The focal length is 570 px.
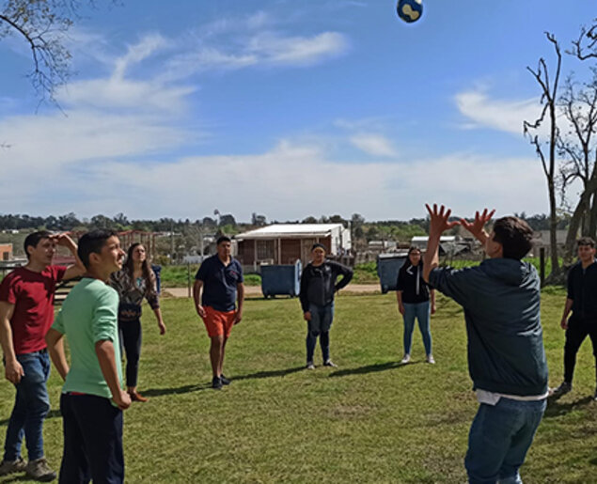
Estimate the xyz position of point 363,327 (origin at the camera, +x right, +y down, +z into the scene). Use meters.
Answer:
(1.48, 1.95, 13.12)

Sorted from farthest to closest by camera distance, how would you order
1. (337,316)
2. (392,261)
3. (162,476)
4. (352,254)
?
(352,254) → (392,261) → (337,316) → (162,476)

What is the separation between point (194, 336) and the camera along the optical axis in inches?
484

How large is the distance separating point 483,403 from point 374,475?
1.81 metres

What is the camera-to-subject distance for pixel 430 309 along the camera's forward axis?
30.5 ft

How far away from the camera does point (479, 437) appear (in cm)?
308

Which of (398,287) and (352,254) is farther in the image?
(352,254)

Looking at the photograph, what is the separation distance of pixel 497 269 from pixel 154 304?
16.7 feet

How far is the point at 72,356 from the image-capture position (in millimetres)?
3225

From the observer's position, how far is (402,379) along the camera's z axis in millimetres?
7879

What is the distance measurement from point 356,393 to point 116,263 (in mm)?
4626

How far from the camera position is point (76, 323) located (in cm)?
318

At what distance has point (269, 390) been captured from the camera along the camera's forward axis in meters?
7.50

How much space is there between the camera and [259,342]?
446 inches

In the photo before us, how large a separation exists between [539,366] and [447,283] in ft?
2.15

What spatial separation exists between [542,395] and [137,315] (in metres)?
4.84

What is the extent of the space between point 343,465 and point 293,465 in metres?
0.42

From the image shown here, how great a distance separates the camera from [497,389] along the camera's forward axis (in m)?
3.07

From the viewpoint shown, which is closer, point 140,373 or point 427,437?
point 427,437

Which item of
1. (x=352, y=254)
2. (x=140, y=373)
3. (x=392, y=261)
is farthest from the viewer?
(x=352, y=254)

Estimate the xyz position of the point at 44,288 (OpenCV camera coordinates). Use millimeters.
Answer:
(-2046, 371, 4633)

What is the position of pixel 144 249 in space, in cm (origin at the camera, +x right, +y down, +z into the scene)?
(-187, 9, 699)

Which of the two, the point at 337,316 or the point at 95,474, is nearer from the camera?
the point at 95,474
